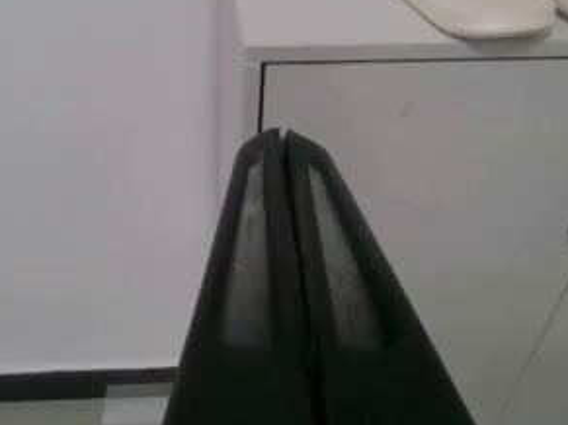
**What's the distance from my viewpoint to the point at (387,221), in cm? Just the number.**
43.5

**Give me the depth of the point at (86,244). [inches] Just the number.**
30.6

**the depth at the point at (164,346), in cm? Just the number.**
93.2

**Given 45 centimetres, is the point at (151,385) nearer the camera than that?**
Nope

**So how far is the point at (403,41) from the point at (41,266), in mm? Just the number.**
605

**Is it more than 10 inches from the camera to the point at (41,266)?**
Yep

